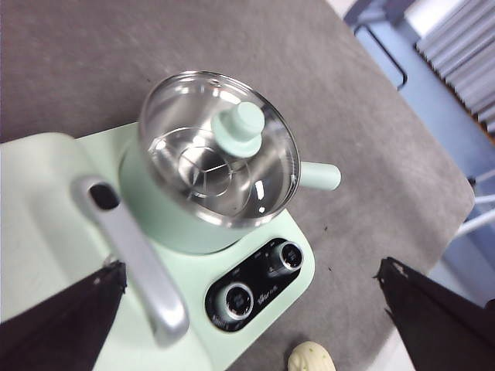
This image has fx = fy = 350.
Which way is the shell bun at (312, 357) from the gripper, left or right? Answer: right
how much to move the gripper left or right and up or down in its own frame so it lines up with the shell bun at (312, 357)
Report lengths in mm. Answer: Shift 67 millimetres right and 257 millimetres down.
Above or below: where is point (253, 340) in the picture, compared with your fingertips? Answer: Point (253, 340) appears below the fingertips in the picture.
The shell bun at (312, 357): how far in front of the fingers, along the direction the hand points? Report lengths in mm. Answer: That'd be 207 millimetres.
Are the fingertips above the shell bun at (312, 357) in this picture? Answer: Yes.
